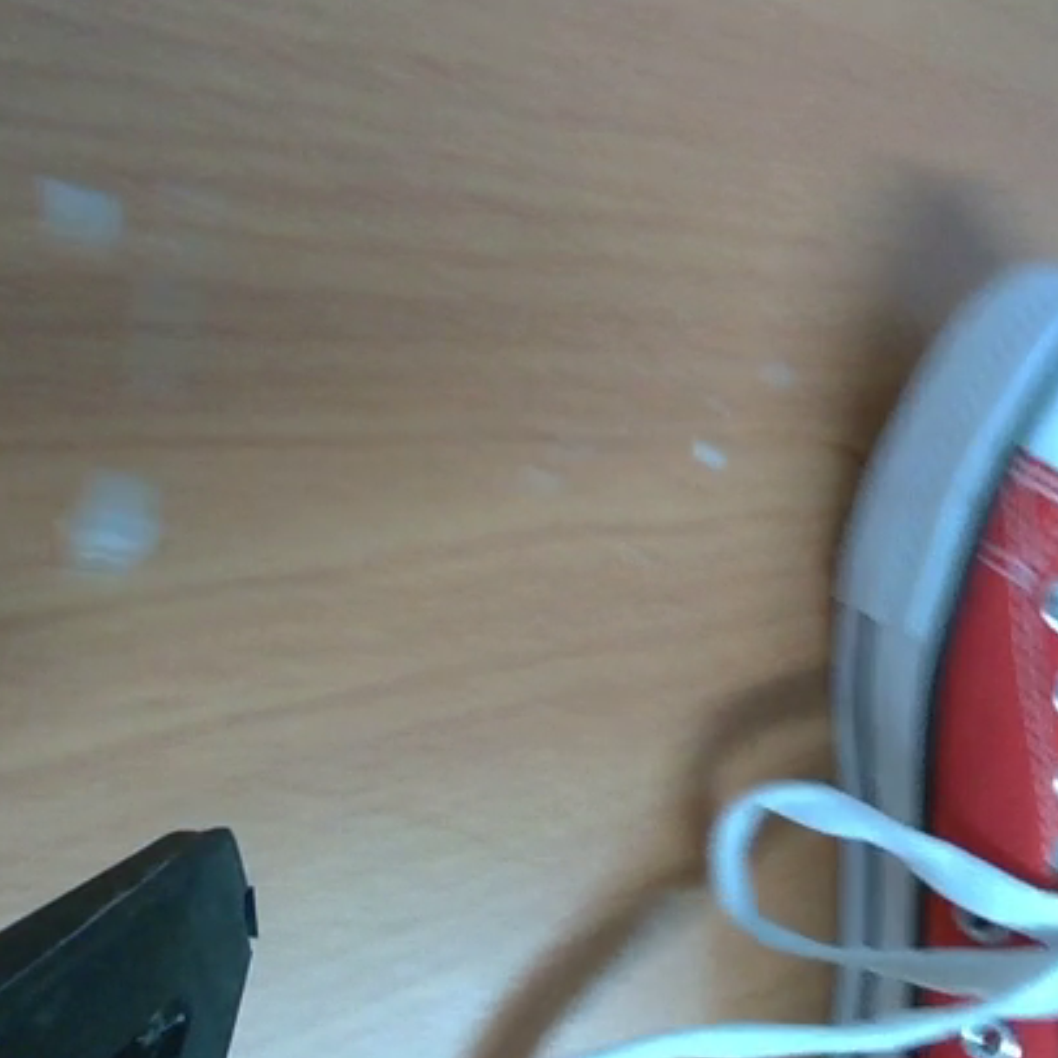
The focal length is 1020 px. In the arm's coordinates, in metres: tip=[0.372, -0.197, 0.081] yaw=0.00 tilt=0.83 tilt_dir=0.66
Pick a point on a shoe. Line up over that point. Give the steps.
Shoe: at (1015, 621)
Where the gripper would land: (361, 779)
Gap right in the picture ≈ 0.107 m
Gap up in the picture ≈ 0.021 m
Picture right, in the arm's axes = (cos(yaw), sin(yaw)) = (cos(0.00), sin(0.00)) = (1.000, 0.000)
Picture up, in the arm's axes = (-sin(yaw), cos(yaw)) = (0.000, 1.000)
Move = gap right · picture right + gap up · picture up = 0.107 · (1.000, 0.000) + 0.021 · (0.000, 1.000) = (0.107, 0.021) m
New position = tip + move = (0.372, -0.197) + (0.107, 0.021) = (0.479, -0.176) m
Distance to move = √(0.107² + 0.021²) = 0.109 m
Lined up to begin with (within 0.02 m)? 0.109 ≥ 0.02, so no
